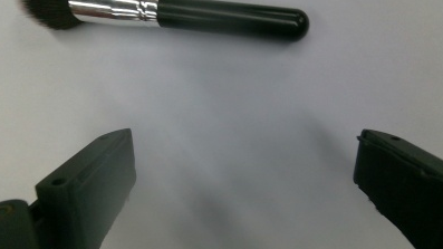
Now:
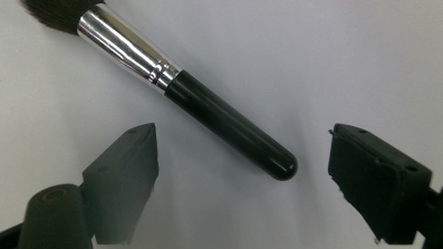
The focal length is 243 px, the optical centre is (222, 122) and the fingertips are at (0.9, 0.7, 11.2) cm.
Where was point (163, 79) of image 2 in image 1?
[150, 10]
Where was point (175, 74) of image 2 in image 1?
[157, 0]
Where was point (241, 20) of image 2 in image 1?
out of view
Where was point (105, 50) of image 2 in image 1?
[99, 17]
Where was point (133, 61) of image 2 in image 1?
[121, 11]
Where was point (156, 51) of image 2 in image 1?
out of view
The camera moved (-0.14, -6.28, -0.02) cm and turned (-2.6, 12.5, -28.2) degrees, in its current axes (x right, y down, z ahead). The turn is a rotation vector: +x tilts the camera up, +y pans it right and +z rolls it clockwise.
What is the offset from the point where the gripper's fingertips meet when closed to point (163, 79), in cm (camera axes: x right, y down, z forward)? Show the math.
Same point in image 1: (150, 10)
Lens distortion: small
Without the rotation = (150, 10) rotated by (2.6, -12.5, 28.2) degrees = (160, -48)
Parallax in y = -48 - 79 = -127 px
Pixels from centre = -48 - 122 = -170 px
Depth = (focal length * move down - pixels from centre * move ahead) / parallax = (243 * (-6.28) - (-170) * (-0.02)) / (-127) = (-1526.04 - 3.4) / (-127) = -1529.44 / (-127) = 12.0 cm
Right of the camera = (x - centre x) * depth / focal length = (163 - 222) * 12.0 / 243 = -2.9 cm
Down from the camera = (y - centre y) * depth / focal length = (79 - 122) * 12.0 / 243 = -2.1 cm
Offset = (right, down, depth) - fingertips = (-2.9, -2.1, 12.0) - (0.9, 0.7, 11.2) = (-3.8, -2.8, 0.8) cm
Between the fingers? no
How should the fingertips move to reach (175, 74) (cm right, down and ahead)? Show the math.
Same point in image 1: (157, 0)
Lens distortion: small
Without the rotation = (157, 0) rotated by (2.6, -12.5, 28.2) degrees = (172, -52)
Parallax in y = -52 - 74 = -126 px
Pixels from centre = -52 - 122 = -174 px
Depth = (focal length * move down - pixels from centre * move ahead) / parallax = (243 * (-6.28) - (-174) * (-0.02)) / (-126) = (-1526.04 - 3.48) / (-126) = -1529.52 / (-126) = 12.1 cm
Right of the camera = (x - centre x) * depth / focal length = (175 - 222) * 12.1 / 243 = -2.3 cm
Down from the camera = (y - centre y) * depth / focal length = (74 - 122) * 12.1 / 243 = -2.4 cm
Offset = (right, down, depth) - fingertips = (-2.3, -2.4, 12.1) - (0.9, 0.7, 11.2) = (-3.2, -3.1, 0.9) cm
Between the fingers? no
